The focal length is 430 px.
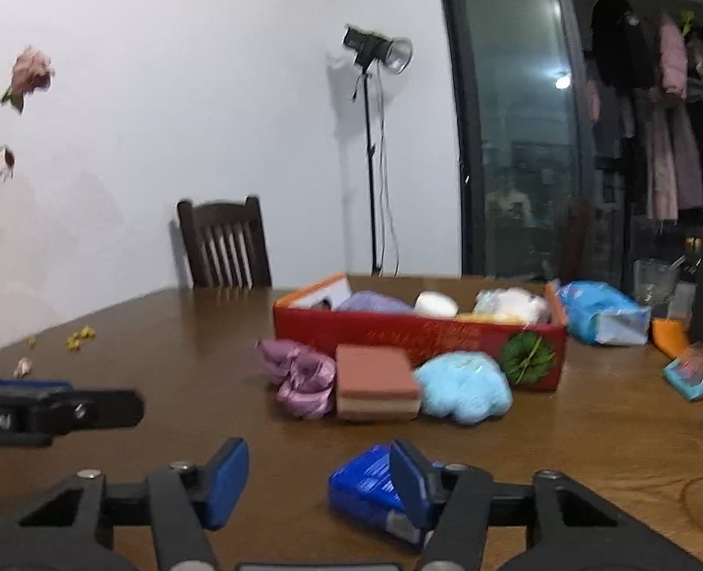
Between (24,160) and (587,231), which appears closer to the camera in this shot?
(24,160)

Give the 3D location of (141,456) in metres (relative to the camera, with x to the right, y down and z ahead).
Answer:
(-0.170, 0.135, 0.294)

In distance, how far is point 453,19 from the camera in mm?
1818

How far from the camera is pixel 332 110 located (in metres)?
2.02

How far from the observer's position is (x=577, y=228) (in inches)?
59.56

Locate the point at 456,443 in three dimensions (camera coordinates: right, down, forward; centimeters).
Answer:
(8.3, 12.0, 30.9)

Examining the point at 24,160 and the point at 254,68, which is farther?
the point at 254,68

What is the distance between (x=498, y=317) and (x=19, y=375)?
0.63 m

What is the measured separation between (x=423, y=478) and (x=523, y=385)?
338mm

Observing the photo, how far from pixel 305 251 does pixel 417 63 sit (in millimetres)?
1082

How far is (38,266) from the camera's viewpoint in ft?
2.31

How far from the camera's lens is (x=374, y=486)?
0.739 feet

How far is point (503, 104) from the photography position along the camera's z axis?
1.88 meters

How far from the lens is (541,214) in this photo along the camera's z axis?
196.3cm

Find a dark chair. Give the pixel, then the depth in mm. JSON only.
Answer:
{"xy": [224, 246], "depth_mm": 1225}

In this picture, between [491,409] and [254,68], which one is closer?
[491,409]

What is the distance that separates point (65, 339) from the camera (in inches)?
25.41

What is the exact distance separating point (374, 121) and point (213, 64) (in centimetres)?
93.1

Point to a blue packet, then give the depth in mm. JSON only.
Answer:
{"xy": [371, 487], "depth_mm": 225}
